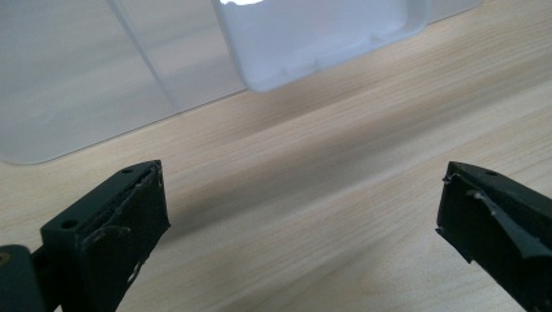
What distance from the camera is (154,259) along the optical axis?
12.3cm

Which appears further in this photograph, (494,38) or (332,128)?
(494,38)

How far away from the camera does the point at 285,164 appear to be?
13.9 cm

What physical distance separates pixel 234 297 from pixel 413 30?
125 millimetres

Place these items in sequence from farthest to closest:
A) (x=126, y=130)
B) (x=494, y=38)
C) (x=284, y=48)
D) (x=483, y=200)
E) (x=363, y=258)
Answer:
(x=494, y=38) → (x=126, y=130) → (x=363, y=258) → (x=284, y=48) → (x=483, y=200)

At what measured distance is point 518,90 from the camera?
153 mm

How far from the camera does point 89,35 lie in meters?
0.170

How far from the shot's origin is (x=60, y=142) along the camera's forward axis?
144mm

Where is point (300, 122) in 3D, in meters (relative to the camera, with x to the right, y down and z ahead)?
(0.012, -0.017, 0.147)

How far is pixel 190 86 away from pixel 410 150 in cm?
12.0

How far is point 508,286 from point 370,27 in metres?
0.088

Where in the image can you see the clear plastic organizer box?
[130,59]

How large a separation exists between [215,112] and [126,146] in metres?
0.048

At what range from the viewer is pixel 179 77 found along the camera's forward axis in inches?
6.21

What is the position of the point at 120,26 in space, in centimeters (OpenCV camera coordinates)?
(-9.6, -8.0, 17.2)

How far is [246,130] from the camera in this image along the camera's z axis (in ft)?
0.479

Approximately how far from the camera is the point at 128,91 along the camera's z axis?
15.4 centimetres

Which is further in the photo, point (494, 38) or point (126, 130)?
point (494, 38)
